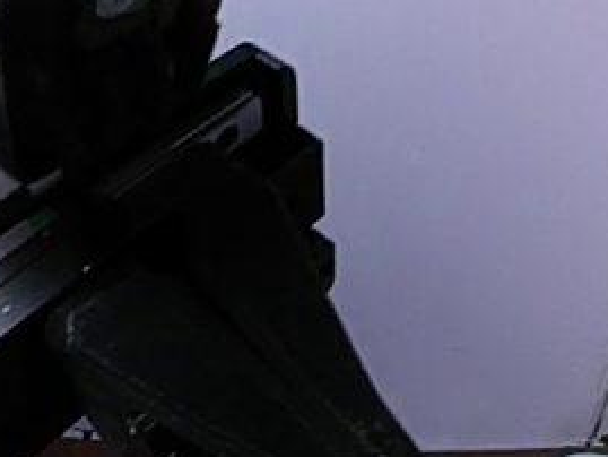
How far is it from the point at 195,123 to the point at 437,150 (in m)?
0.65

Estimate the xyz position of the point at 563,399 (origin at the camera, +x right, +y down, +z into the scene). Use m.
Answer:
(0.329, 0.220, 0.923)

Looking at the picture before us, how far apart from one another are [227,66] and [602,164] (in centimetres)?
76.2

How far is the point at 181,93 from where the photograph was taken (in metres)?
0.11

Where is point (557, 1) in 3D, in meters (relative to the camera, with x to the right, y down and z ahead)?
(0.265, -0.240, 0.754)

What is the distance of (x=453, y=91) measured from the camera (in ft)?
2.49

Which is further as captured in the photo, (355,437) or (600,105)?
(600,105)

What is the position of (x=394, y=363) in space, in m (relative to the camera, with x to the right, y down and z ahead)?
(0.100, 0.150, 0.844)

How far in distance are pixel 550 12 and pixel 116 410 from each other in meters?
0.74

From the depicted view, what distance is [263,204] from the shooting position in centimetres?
13.4

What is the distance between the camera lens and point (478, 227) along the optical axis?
2.676ft

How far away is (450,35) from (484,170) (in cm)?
15.1

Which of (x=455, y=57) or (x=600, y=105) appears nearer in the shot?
(x=455, y=57)

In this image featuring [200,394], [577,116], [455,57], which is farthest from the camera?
[577,116]

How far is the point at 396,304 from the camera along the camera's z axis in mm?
822

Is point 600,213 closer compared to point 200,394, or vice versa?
point 200,394

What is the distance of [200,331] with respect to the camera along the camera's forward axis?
122 mm

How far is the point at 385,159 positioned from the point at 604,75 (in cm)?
27.1

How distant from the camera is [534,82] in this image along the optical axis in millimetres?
778

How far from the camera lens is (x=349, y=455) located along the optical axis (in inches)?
4.66

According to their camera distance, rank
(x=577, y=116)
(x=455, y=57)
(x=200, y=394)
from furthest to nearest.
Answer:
(x=577, y=116) → (x=455, y=57) → (x=200, y=394)

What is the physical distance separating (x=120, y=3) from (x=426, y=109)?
2.297ft

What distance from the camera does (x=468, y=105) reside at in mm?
769
